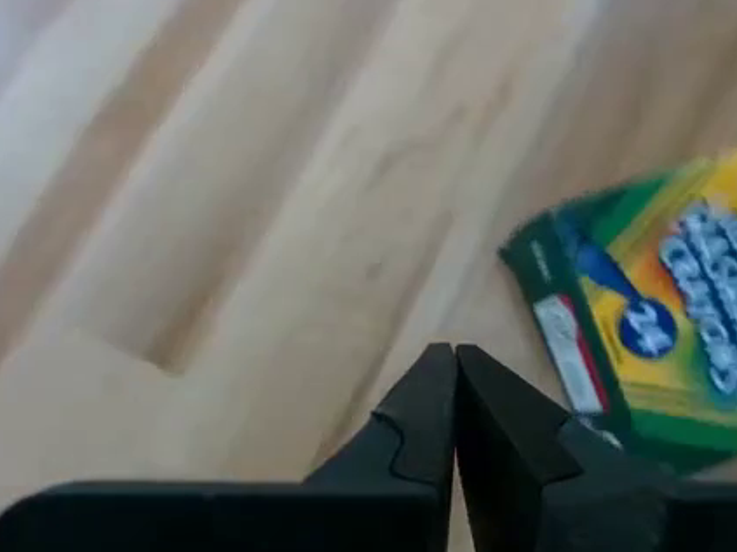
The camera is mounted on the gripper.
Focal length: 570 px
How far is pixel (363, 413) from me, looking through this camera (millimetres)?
Around 150 millimetres
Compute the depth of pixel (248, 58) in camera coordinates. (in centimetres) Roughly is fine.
Around 17 centimetres
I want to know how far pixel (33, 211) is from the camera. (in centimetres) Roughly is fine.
Around 16 centimetres
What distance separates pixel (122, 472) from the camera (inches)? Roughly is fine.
Around 6 inches
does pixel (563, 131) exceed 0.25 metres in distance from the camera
No
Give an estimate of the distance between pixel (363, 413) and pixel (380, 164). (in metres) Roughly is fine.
Around 0.07 metres
